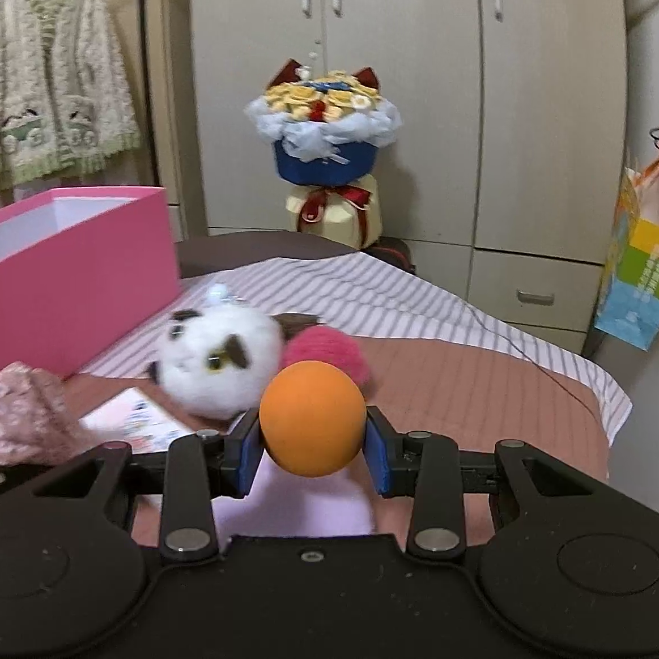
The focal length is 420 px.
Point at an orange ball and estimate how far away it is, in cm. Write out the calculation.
Location: (313, 409)
Endpoints: (312, 361), (312, 476)
Span in the image = 476 - 361 = 115 px
Real span ~ 3.7 cm
Distance from the camera = focal length * real span / span in the image = 420 * 3.7 / 115 = 13.5 cm
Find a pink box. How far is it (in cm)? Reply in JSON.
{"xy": [42, 281], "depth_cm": 25.2}
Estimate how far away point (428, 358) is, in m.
0.305
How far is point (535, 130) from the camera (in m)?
0.752
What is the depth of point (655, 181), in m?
0.459
